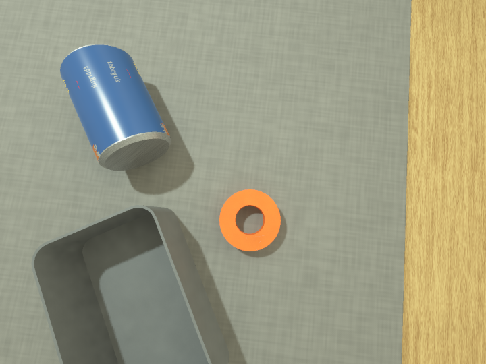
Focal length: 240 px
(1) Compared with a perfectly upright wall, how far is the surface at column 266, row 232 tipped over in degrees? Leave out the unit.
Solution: 90
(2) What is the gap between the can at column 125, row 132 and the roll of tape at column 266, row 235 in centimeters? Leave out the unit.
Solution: 8.7
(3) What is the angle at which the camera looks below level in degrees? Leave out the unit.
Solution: 82
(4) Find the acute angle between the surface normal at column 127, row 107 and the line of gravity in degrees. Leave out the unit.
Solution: 29
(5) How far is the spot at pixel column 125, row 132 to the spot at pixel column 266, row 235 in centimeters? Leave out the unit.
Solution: 17.1
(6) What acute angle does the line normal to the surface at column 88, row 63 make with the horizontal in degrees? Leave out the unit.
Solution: 84
